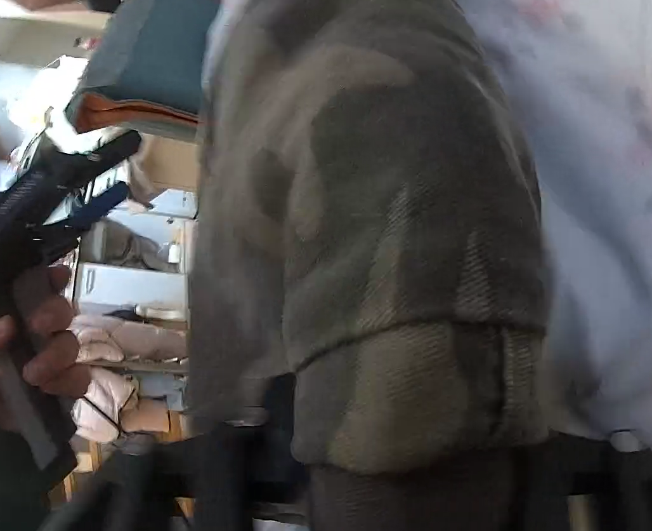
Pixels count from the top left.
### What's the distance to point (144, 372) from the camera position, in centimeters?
Depth: 129 cm.

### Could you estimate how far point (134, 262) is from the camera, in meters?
It's about 2.45 m away.

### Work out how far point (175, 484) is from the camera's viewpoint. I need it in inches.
It's 3 in away.

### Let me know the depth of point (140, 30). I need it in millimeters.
492 mm or so.

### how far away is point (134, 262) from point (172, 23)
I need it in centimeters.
Looks like 221 cm.

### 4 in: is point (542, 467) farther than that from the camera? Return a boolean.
False

